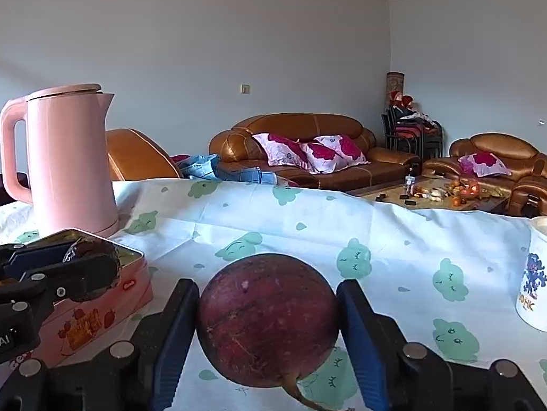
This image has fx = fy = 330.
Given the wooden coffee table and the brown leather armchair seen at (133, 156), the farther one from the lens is the wooden coffee table.
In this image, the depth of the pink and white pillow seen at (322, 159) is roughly 2764 mm.
